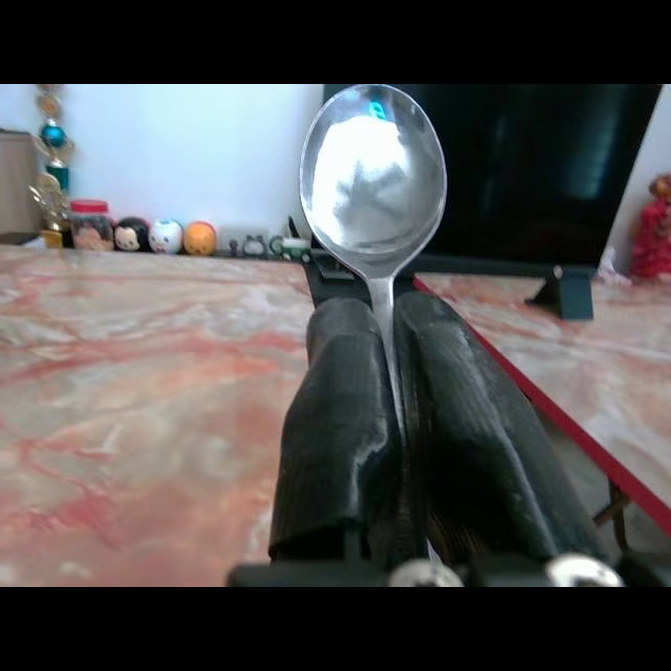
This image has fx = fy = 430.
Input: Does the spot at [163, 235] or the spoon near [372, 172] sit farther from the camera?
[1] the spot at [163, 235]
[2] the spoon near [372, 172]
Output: 1
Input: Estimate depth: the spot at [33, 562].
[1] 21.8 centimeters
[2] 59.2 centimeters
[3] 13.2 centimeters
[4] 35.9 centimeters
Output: 1
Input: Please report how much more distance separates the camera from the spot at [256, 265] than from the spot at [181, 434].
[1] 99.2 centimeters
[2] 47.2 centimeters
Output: 2
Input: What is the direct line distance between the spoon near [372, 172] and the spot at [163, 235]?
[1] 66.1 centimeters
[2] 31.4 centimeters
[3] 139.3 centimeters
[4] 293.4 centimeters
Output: 3
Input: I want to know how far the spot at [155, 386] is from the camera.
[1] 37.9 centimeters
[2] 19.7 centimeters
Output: 1
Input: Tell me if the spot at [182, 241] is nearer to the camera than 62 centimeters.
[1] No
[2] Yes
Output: 1
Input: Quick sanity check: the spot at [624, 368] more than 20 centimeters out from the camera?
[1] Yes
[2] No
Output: 1
